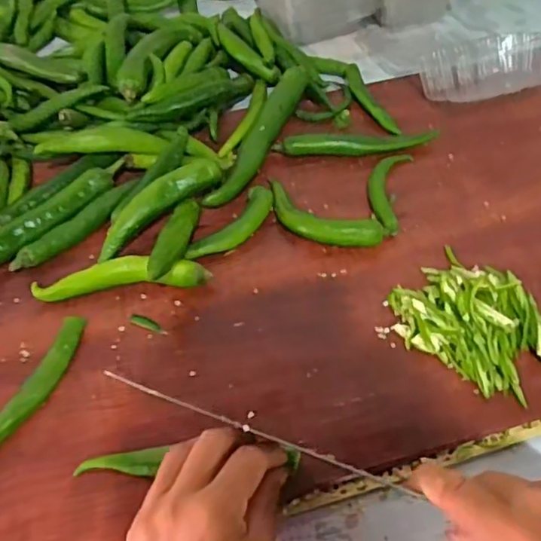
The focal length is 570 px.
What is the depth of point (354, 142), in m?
0.529
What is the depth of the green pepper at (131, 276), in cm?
44.8
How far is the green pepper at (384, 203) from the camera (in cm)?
50.2
